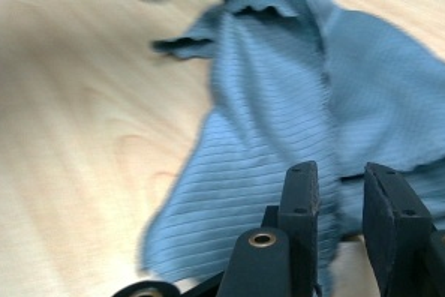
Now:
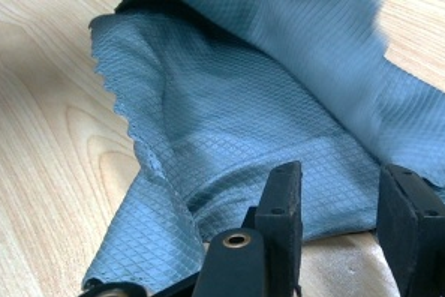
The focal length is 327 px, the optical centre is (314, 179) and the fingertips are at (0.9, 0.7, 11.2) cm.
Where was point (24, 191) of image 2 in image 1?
[41, 174]
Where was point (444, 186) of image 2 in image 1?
out of view
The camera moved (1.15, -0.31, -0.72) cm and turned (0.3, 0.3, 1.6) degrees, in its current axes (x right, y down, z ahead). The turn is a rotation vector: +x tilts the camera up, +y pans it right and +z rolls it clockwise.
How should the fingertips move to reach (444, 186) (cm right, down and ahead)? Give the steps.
Match in image 1: out of view, so can't triangulate
Depth by eye ≈ 10.9 cm
Right of the camera = (x - centre x) · depth / focal length = (444 - 314) · 10.9 / 327 = 4.3 cm
Down from the camera = (y - centre y) · depth / focal length = (186 - 179) · 10.9 / 327 = 0.2 cm
Offset = (right, down, depth) - fingertips = (4.3, 0.2, 10.9) - (0.9, 0.7, 11.2) = (3.4, -0.5, -0.3) cm
Would the fingertips close on that exact spot? maybe
